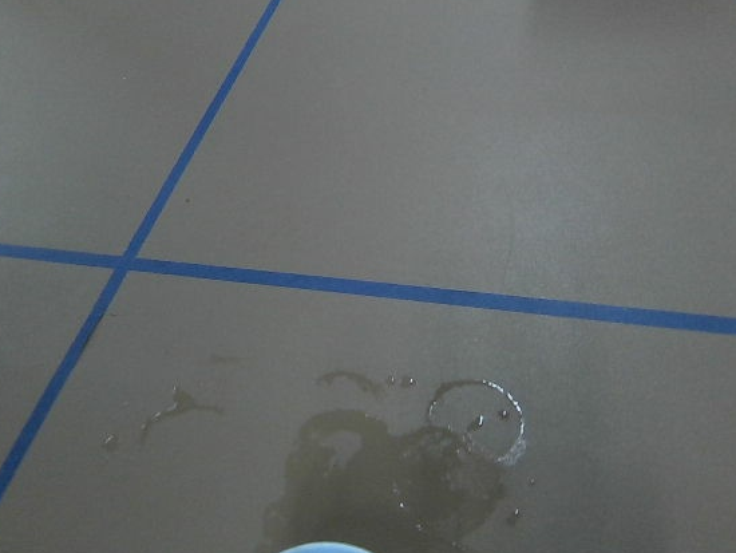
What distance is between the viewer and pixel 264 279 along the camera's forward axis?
1.234 feet

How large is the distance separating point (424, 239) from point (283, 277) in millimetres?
89

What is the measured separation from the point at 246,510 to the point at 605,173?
11.23 inches

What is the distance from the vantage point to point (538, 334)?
328 mm

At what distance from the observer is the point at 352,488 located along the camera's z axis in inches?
11.66

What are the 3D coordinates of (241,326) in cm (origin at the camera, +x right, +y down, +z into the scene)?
(-7.3, 2.9, 35.9)

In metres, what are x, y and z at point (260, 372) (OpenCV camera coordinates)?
(-0.059, 0.053, 0.339)

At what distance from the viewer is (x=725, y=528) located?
0.867 feet

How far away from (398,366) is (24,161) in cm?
34.8

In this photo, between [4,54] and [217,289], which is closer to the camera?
[217,289]

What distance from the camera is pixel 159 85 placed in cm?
50.9

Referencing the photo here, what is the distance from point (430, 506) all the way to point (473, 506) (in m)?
0.019

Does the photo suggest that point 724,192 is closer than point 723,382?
No

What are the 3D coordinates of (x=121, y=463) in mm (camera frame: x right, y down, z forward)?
(-127, 97, 321)

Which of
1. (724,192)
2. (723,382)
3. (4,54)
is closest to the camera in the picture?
(723,382)

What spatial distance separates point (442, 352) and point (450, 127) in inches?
6.93

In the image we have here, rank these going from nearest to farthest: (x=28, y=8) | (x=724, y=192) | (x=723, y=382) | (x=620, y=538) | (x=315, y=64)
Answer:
1. (x=620, y=538)
2. (x=723, y=382)
3. (x=724, y=192)
4. (x=315, y=64)
5. (x=28, y=8)

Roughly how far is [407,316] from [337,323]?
1.55 inches

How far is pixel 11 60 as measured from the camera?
567mm

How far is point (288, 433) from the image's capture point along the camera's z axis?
0.317 m

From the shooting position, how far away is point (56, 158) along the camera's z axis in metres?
0.473

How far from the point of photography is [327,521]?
0.289m

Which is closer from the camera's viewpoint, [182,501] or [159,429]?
[182,501]
